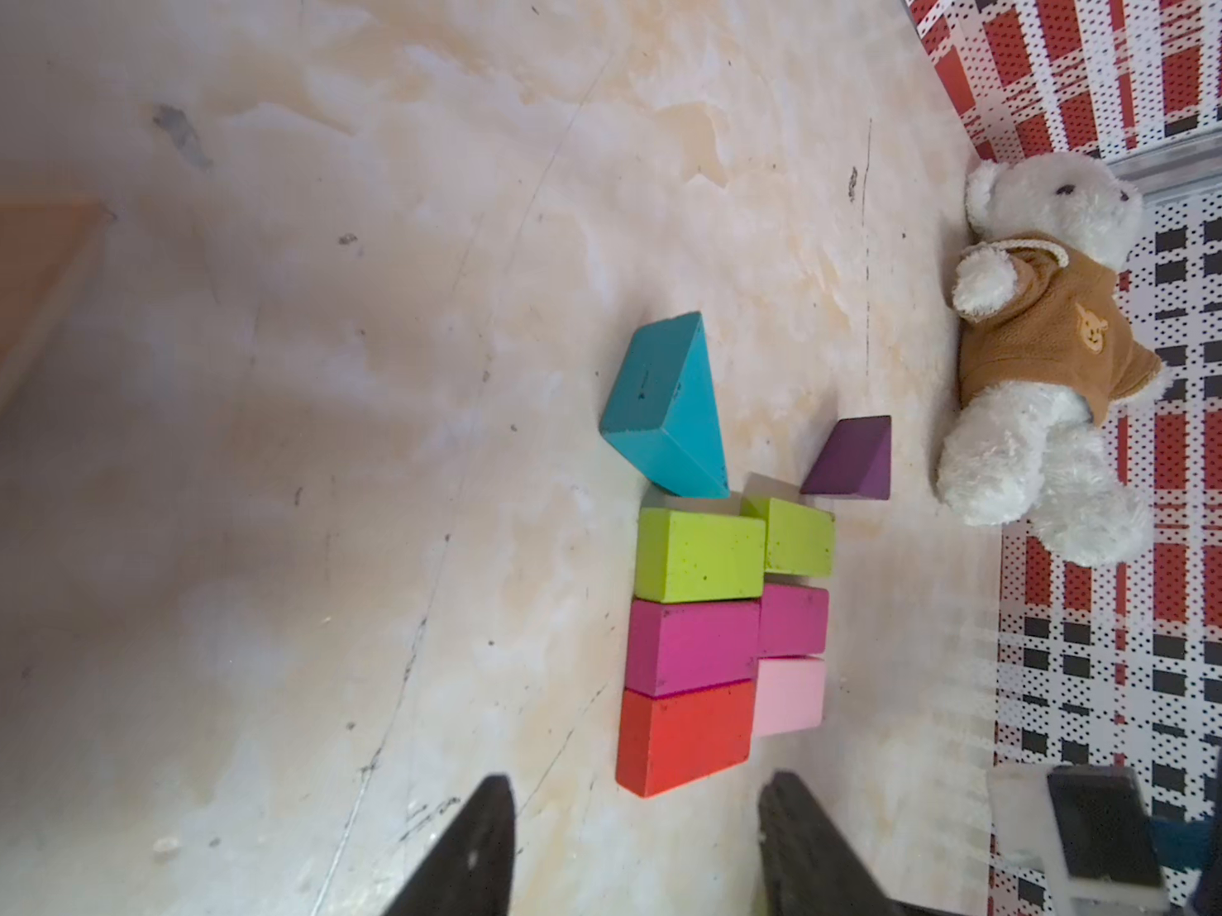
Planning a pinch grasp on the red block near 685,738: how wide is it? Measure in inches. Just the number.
1.2
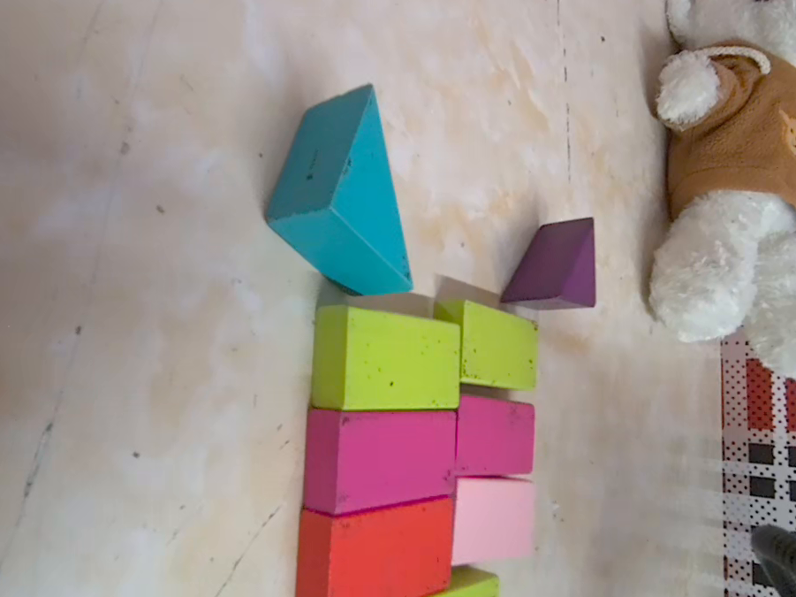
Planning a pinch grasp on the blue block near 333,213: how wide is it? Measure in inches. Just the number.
1.5
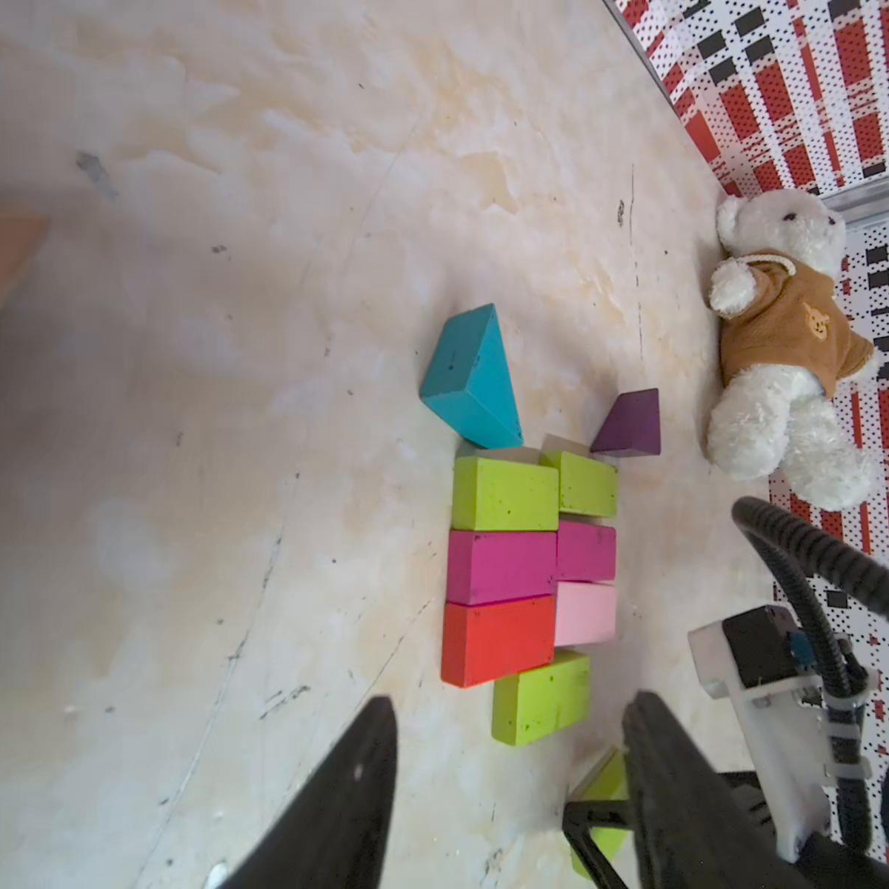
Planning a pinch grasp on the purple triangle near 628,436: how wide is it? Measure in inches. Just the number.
1.4
